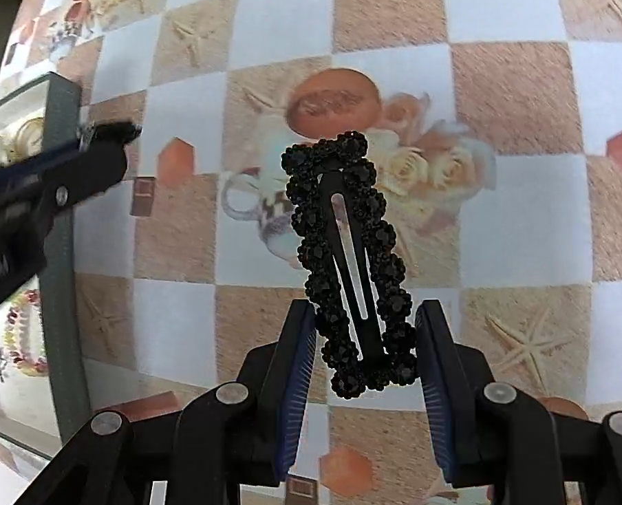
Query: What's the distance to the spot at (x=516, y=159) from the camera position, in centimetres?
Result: About 18.3 cm from the camera.
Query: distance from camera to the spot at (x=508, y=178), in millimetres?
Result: Somewhere near 185 mm.
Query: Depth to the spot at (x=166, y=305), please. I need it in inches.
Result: Roughly 9.8 in from the viewpoint.
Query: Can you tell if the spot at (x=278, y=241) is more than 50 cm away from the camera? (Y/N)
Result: N
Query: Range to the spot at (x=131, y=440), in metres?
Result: Approximately 0.071 m.
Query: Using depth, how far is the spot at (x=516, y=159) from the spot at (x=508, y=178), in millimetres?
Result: My estimate is 10 mm.
